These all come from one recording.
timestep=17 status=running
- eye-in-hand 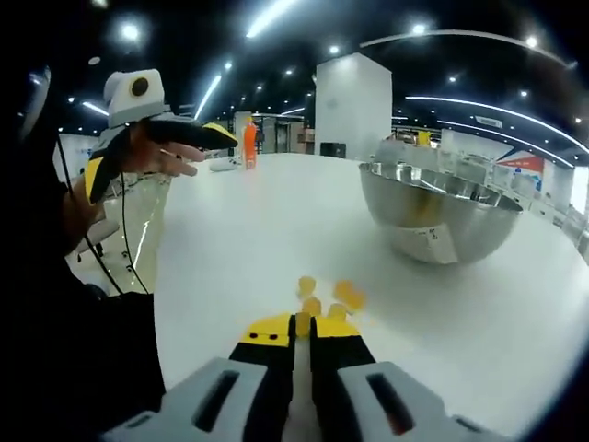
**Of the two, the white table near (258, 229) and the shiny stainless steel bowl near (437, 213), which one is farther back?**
The white table

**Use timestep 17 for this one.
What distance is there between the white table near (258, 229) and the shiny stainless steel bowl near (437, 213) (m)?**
0.212 m

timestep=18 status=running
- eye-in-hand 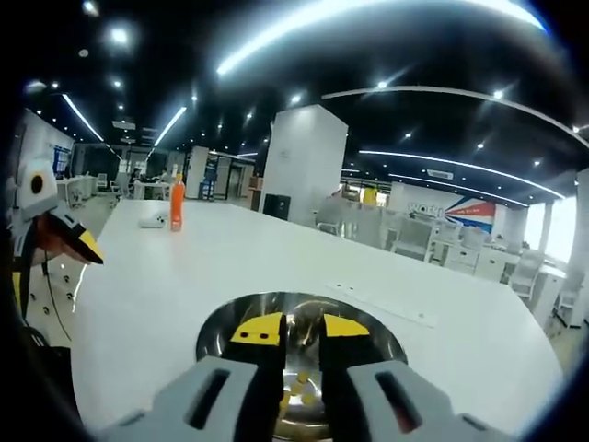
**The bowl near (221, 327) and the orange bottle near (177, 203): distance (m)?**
0.695 m

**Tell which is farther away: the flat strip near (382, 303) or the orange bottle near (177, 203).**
The orange bottle

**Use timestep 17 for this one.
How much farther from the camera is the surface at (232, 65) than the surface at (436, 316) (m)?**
2.787 m

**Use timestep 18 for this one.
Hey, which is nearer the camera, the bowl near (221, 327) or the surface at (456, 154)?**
The bowl near (221, 327)

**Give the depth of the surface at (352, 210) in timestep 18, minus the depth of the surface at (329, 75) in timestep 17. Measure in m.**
-0.436 m

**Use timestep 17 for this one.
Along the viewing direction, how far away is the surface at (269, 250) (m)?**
0.210 m

